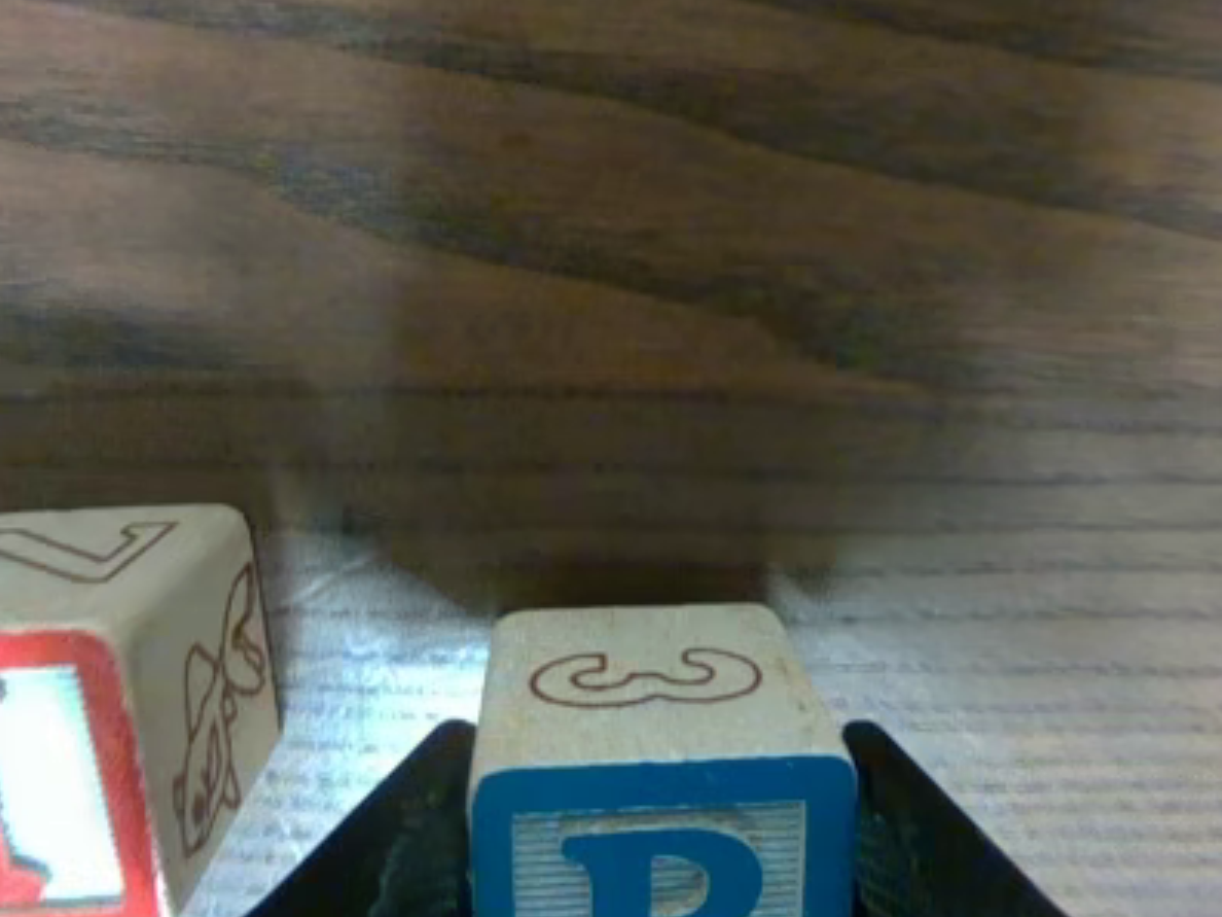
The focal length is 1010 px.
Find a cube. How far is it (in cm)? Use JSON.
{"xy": [661, 791], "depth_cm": 7.4}
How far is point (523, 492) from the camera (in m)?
0.108
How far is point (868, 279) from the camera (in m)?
0.103
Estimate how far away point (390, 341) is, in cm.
10.3
